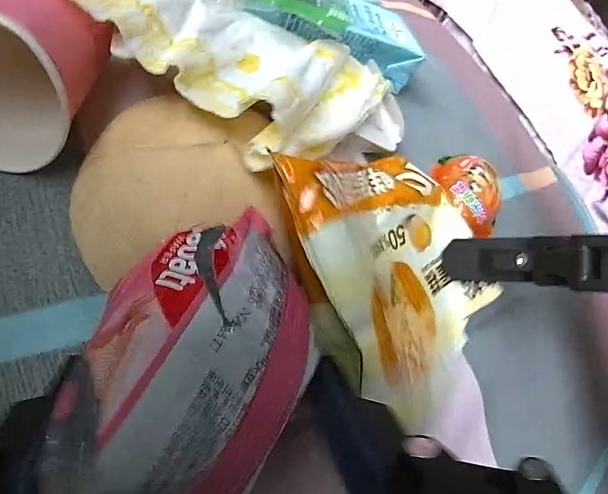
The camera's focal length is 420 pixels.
> How much distance separates the camera from the brown paper disc seen at <163, 198>?
(A) 12.7 cm (B) 8.9 cm
A
> Please determine whether the spot at pixel <400, 403> is closer to the camera than the pink snack packet seen at <210, 308>.
(A) Yes (B) No
B
> Can you see whether the spot at pixel <397, 320> or the spot at pixel <230, 421> is farther from the camera?
(A) the spot at pixel <397, 320> (B) the spot at pixel <230, 421>
A
